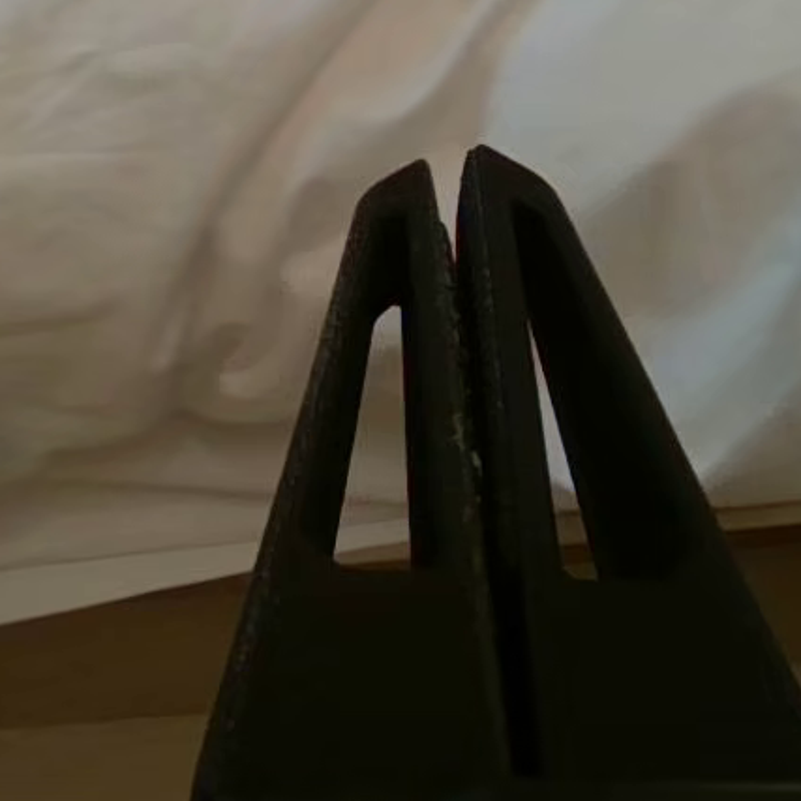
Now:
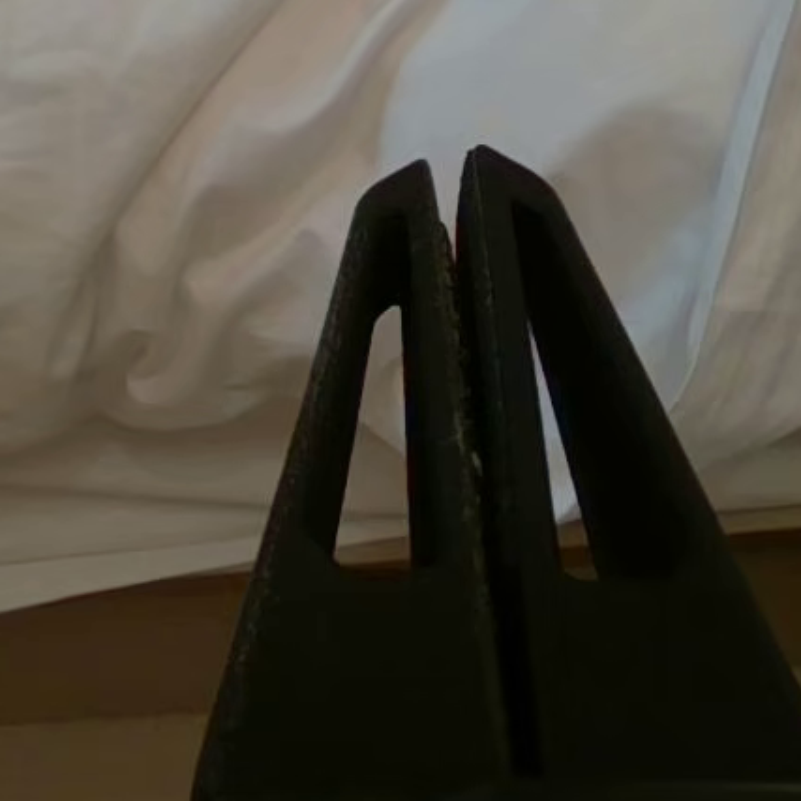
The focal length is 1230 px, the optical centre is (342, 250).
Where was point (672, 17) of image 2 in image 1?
[780, 3]
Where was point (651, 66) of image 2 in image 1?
[760, 52]
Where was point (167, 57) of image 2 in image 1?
[269, 48]
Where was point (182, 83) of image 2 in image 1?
[284, 75]
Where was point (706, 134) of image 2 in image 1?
out of view
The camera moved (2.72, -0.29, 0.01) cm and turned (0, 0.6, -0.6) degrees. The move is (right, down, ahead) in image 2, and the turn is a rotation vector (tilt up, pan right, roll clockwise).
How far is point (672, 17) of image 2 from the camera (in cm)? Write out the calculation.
Same point in image 1: (780, 3)
Lens distortion: small
Without the rotation = (780, 3) rotated by (0, -0.6, 0.6) degrees = (768, 8)
Shift in x = 768 − 672 = 96 px
Pixels from centre = 768 − 342 = 426 px
Depth = (focal length × move right − pixels from centre × move ahead) ÷ shift = (1230 × 2.72 − 426 × 0.01) ÷ 96 = (3345.6 − 4.26) ÷ 96 = 3341.34 ÷ 96 = 34.8 cm
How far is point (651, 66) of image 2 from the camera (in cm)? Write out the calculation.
Same point in image 1: (760, 52)
Lens distortion: small
Without the rotation = (760, 52) rotated by (0, -0.6, 0.6) degrees = (748, 57)
Shift in x = 748 − 651 = 97 px
Pixels from centre = 748 − 342 = 406 px
Depth = (focal length × move right − pixels from centre × move ahead) ÷ shift = (1230 × 2.72 − 406 × 0.01) ÷ 97 = (3345.6 − 4.06) ÷ 97 = 3341.54 ÷ 97 = 34.4 cm
